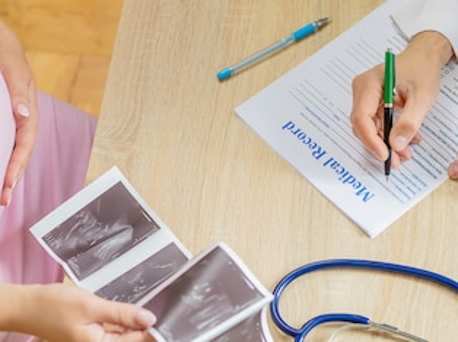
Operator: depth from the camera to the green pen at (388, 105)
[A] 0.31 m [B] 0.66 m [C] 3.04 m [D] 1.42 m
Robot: D
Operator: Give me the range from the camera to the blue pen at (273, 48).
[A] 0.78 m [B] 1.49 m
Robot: B
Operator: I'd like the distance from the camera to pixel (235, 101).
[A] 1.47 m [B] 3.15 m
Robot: A
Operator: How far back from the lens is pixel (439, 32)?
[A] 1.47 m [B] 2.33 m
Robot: A
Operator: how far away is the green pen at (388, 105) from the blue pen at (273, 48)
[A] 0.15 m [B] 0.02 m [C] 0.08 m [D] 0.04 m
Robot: A
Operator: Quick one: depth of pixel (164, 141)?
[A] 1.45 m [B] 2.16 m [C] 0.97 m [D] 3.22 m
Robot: A
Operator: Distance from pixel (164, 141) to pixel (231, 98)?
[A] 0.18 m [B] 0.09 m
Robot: B
